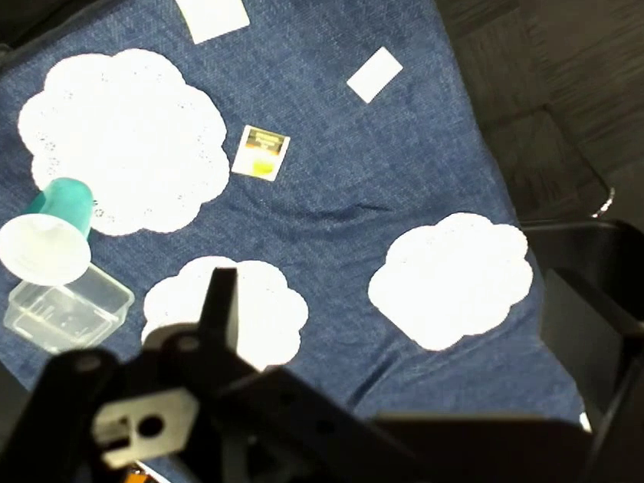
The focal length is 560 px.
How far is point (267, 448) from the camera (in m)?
0.09
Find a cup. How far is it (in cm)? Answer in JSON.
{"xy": [41, 240], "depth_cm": 64.4}
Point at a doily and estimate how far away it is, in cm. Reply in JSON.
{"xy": [123, 130], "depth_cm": 68.2}
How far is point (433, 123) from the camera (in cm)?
71.5
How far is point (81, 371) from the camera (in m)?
0.10
